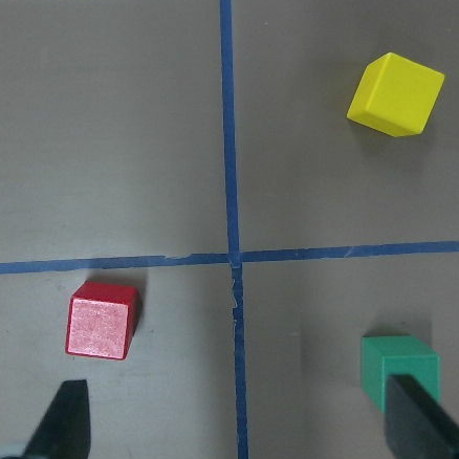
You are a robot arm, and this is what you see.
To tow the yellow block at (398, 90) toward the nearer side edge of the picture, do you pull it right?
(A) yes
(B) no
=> A
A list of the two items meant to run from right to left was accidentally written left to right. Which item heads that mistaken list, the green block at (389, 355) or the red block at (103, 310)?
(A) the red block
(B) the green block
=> A
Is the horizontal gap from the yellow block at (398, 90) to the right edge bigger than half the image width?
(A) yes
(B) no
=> B
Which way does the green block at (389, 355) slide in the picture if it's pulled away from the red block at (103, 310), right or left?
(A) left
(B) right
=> B
